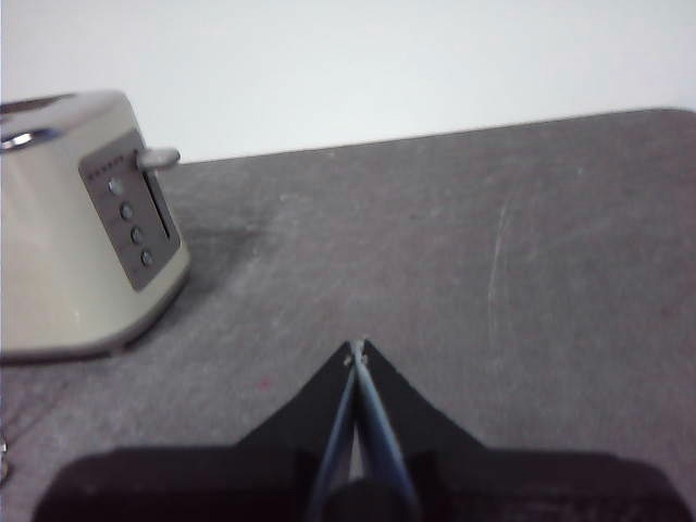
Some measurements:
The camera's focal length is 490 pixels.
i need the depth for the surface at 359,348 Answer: roughly 13.0 cm
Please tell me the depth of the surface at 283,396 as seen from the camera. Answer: roughly 32.0 cm
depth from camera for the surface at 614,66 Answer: roughly 66.3 cm
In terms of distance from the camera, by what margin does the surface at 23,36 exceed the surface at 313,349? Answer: roughly 35.7 cm
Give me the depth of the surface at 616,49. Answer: roughly 65.2 cm
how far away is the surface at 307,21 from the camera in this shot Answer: roughly 67.0 cm
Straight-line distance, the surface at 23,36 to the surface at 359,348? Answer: roughly 83.6 cm
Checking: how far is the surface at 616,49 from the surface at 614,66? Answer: roughly 2.2 cm
